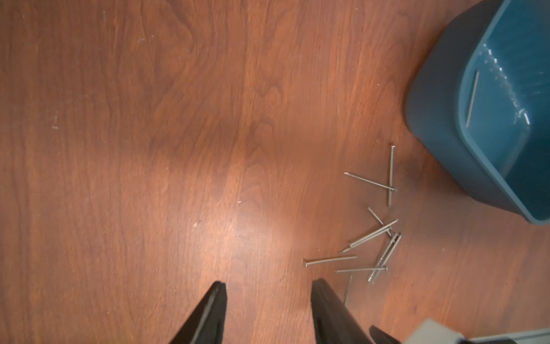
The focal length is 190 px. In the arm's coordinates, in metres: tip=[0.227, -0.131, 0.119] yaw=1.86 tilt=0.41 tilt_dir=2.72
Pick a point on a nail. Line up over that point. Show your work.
Nail: pixel (392, 189)
Going straight down, the gripper lands at: (243, 207)
Error right in the image ≈ 0.185 m
Error up in the image ≈ 0.008 m
Image right, in the arm's axes = (cos(yaw), sin(yaw)) = (cos(1.86), sin(1.86)) = (-0.285, 0.958)
Image up, in the arm's axes = (-sin(yaw), cos(yaw)) = (-0.958, -0.285)
Move = error right × image right + error up × image up = 0.185 × (-0.285, 0.958) + 0.008 × (-0.958, -0.285) = (-0.060, 0.175) m
Goal = tip + move = (0.227, -0.131) + (-0.060, 0.175) = (0.167, 0.044) m
Distance to move = √((-0.060)² + 0.175²) = 0.185 m
Lined up before the move (within 0.02 m)? 0.185 ≥ 0.02, so no
